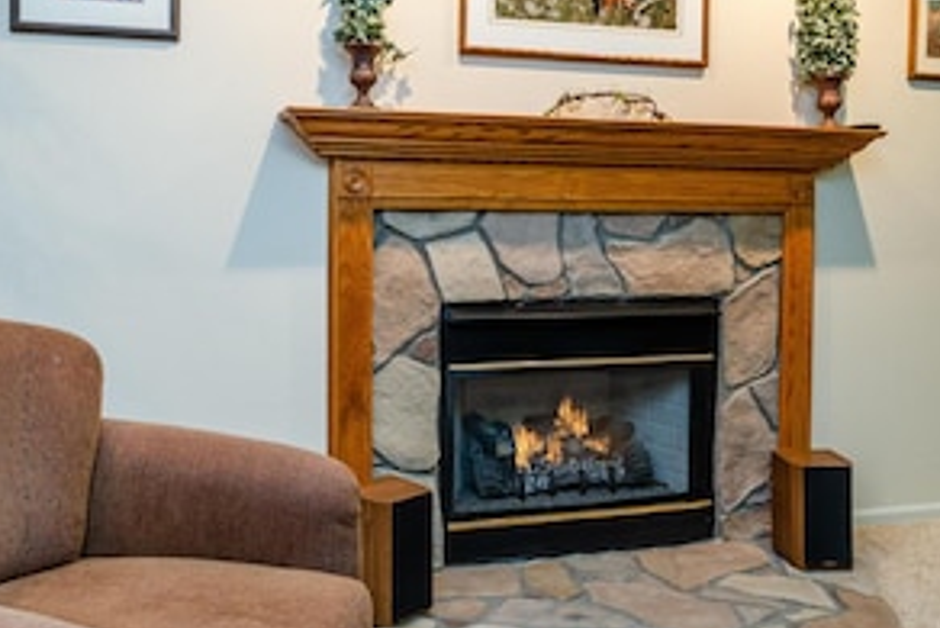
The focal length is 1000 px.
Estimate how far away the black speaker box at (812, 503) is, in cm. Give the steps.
Opposite edges: (812, 449), (812, 571)
Real span ≈ 37.1 cm
Span in the image = 571 - 449 = 122 px
Distance = focal length × real span / span in the image = 1000 × 37.1 / 122 = 304.1 cm
